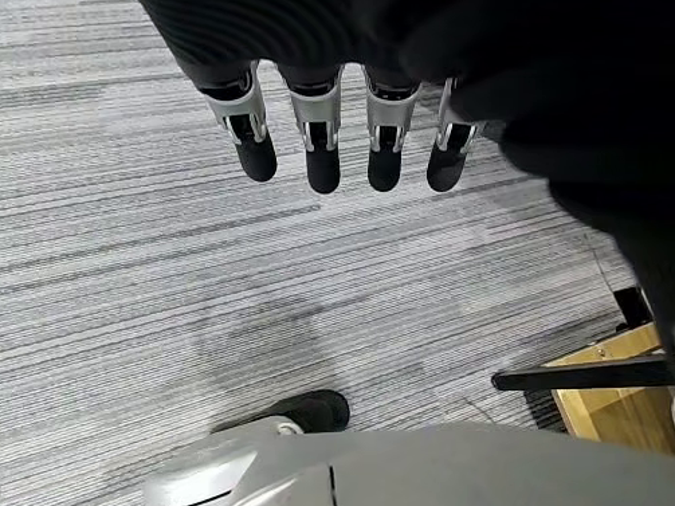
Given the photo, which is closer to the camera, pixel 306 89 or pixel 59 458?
pixel 306 89

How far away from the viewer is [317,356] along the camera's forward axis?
56.2 cm

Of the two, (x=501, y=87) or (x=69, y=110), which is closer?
(x=501, y=87)

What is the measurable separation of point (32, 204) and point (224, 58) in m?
0.592

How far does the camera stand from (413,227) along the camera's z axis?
65.4 cm

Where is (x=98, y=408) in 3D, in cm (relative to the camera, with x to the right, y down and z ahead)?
(-28.0, 18.3, 49.5)

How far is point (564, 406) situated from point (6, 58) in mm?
888

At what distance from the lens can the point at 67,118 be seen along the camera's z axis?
599mm

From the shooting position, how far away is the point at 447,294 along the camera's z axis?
628mm

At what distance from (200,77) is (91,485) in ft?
1.760

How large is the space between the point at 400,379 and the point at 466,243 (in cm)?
24.0

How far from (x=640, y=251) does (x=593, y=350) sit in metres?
0.569

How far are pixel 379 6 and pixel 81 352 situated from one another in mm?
567

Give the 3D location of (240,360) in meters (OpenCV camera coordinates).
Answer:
(-0.125, 0.139, 0.541)

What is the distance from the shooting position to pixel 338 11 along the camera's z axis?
74 millimetres

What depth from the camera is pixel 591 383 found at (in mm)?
416

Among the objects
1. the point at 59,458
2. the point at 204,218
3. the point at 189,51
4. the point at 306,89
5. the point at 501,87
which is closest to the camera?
the point at 501,87

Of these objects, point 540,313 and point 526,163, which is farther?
point 540,313

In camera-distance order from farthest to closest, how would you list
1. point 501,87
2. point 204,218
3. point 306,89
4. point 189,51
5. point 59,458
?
point 204,218, point 59,458, point 306,89, point 189,51, point 501,87

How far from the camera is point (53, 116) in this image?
596mm

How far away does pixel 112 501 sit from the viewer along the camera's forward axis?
471 mm

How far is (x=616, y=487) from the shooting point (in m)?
0.082

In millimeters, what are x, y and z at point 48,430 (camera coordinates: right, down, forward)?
(-328, 202, 480)
